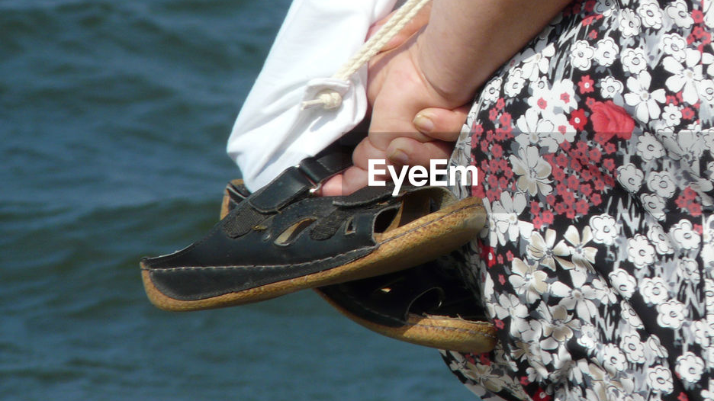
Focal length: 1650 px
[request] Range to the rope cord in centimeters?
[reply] 118.6 cm, roughly.
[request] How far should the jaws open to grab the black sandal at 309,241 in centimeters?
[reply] Looks like 8.6 cm.
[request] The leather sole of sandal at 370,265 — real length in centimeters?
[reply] I'd say 23.4 cm.
